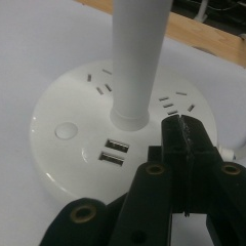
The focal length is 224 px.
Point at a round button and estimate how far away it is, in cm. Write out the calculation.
Location: (67, 129)
Edge pixels: (56, 133), (76, 128)
Size in pixels = √((76 − 56)² + (133 − 128)²) = 21 px
True size ≈ 1.2 cm
Distance = focal length × true size / size in pixels = 224 × 1.2 / 21 = 12.8 cm
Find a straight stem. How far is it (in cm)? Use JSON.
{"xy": [138, 61], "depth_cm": 9.9}
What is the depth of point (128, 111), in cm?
12.4
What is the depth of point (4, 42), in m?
0.20
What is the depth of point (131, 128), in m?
0.13
